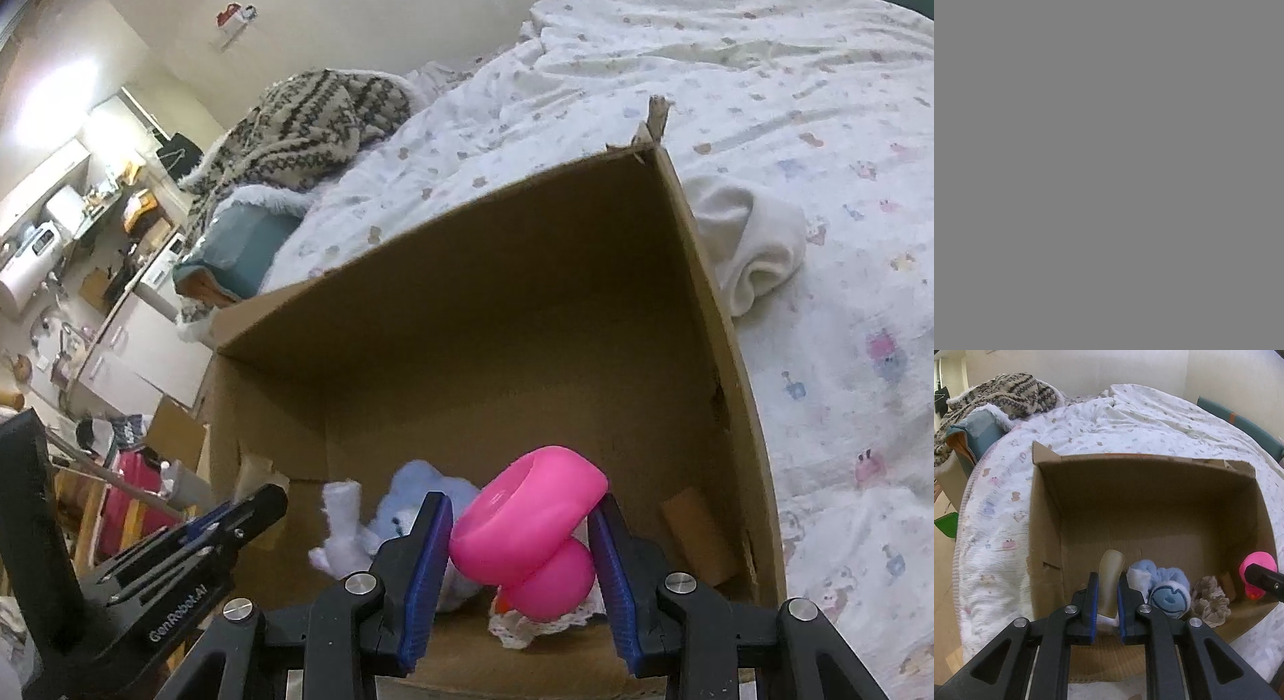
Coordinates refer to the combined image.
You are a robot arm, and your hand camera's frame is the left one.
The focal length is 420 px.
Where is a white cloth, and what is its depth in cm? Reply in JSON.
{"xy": [750, 242], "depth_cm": 19.8}
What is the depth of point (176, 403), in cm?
194.6
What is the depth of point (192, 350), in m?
2.121
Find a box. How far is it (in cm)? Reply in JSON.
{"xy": [498, 310], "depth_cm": 24.1}
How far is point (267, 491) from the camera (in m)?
0.182
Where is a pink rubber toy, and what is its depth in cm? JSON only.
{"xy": [533, 520], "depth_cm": 10.1}
